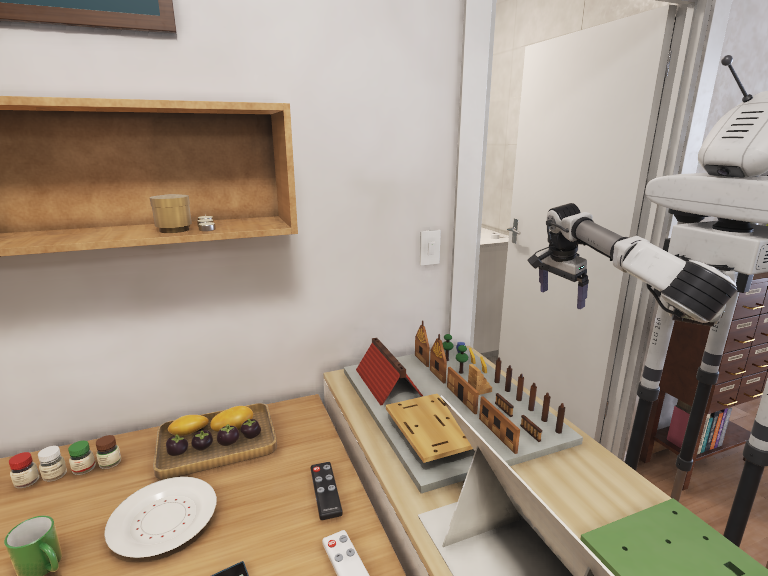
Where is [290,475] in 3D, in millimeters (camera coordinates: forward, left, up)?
(1122, 232, -466)

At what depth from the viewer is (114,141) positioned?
1078 millimetres

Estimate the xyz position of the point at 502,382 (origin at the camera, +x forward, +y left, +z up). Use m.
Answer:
(1.353, -0.355, -0.283)

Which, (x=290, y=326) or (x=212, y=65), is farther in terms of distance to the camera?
(x=290, y=326)

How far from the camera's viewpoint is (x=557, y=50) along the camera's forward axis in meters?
2.262

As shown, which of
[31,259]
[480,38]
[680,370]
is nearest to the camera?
[31,259]

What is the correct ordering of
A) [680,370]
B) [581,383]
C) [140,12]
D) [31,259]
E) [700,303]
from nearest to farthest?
1. [700,303]
2. [140,12]
3. [31,259]
4. [680,370]
5. [581,383]

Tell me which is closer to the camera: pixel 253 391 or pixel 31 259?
pixel 31 259

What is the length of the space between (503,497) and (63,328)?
1135 mm

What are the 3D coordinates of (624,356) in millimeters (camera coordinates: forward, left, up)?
(2117, -1127, -321)

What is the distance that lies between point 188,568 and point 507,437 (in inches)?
28.48

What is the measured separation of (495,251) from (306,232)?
1.994 metres

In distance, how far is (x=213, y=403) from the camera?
1377 mm

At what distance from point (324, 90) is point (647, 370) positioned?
1254 mm

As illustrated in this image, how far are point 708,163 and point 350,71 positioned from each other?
91.3cm

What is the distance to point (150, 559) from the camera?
899mm

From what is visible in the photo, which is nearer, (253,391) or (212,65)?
(212,65)

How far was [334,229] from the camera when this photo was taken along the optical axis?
135.7 centimetres

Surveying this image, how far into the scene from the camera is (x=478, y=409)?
121.9cm

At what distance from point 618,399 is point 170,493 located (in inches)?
77.98

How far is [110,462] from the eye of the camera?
114.1 cm

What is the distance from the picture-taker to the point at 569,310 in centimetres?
238.1

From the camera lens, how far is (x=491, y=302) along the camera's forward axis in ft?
10.423
